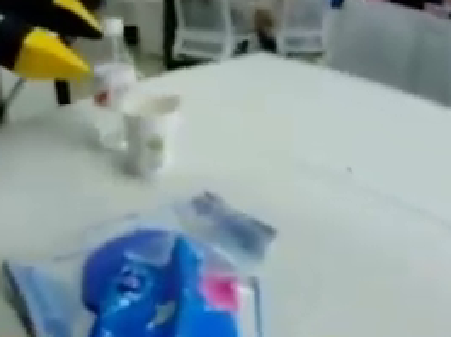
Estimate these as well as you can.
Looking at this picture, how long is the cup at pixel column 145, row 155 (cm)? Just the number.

10.3

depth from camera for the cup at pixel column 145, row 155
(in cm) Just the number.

41.9

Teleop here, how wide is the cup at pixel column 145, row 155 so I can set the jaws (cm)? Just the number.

5.7

